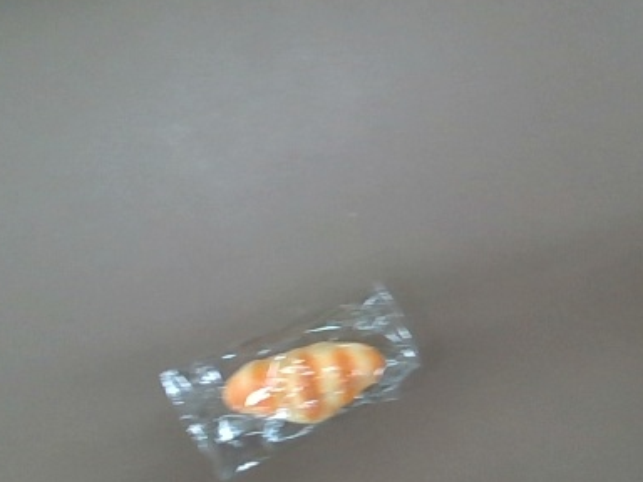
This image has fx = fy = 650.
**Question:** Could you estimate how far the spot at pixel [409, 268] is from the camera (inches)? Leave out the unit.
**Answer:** 21.6

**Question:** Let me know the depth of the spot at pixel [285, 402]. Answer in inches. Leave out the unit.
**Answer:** 20.1

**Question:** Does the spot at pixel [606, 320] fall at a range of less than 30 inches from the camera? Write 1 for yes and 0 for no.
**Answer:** 1

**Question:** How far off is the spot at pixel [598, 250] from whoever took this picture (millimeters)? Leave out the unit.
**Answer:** 557

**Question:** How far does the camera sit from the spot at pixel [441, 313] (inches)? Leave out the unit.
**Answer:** 21.7

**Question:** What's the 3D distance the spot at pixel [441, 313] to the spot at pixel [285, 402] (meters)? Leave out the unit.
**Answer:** 0.153

